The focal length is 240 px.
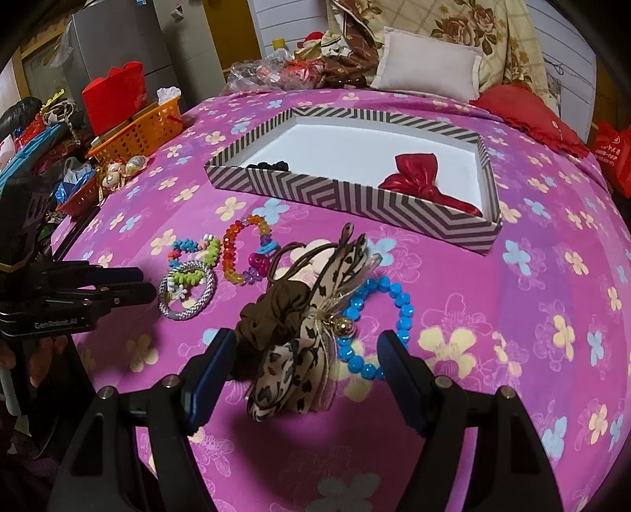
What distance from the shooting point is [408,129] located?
30.4cm

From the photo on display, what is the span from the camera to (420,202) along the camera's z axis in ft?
0.544

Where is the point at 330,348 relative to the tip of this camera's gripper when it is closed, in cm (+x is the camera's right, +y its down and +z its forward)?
(1.4, 1.0, 0.8)

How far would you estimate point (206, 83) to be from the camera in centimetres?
122.0

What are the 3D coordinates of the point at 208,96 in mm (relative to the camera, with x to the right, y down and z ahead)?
(-699, -1257, 1313)

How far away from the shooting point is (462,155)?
26.7cm

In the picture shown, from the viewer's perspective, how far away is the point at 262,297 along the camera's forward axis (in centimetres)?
15.2

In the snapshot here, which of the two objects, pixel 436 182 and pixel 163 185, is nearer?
pixel 436 182

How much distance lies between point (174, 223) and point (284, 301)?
21.0 cm

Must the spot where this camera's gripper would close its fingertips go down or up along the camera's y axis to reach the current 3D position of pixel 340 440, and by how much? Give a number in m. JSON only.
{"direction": "down", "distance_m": 0.061}

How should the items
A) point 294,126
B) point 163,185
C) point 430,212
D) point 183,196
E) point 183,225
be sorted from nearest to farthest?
point 430,212, point 183,225, point 183,196, point 163,185, point 294,126

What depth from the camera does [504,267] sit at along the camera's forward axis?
6.14 inches

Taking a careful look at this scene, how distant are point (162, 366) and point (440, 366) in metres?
0.199

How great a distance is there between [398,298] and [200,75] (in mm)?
1900

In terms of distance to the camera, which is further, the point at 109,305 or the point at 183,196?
the point at 183,196

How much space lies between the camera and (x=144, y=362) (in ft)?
0.518

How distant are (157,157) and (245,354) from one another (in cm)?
55.4

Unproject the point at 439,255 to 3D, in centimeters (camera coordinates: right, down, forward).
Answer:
(11.0, -1.1, 17.6)

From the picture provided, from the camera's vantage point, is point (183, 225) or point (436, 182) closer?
point (436, 182)

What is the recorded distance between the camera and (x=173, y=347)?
164mm

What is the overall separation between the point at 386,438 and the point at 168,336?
175mm

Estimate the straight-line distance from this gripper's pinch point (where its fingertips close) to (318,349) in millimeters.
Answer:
12

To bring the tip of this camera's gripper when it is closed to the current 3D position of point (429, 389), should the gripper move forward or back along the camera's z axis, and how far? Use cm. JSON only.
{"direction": "back", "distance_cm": 6.2}

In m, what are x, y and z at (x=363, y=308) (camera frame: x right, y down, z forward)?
(0.041, 0.027, 0.162)

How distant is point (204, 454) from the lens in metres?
0.111

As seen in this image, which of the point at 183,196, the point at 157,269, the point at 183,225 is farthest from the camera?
the point at 183,196

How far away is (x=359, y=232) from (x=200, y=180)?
0.262 metres
